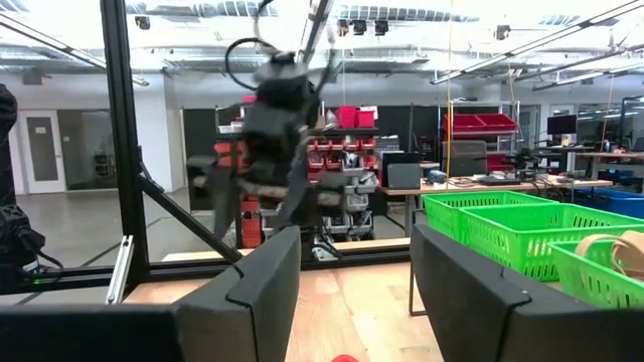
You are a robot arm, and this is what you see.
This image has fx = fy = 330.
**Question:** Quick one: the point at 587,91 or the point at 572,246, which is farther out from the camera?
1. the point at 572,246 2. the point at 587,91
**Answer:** 2

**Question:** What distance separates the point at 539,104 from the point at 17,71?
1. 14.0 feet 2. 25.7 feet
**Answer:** 2

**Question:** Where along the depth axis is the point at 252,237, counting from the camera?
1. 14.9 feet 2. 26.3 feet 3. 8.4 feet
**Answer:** 3

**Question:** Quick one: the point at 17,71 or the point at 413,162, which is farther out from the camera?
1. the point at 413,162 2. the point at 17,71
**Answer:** 2

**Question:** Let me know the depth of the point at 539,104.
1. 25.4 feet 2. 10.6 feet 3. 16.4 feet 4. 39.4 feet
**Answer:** 3

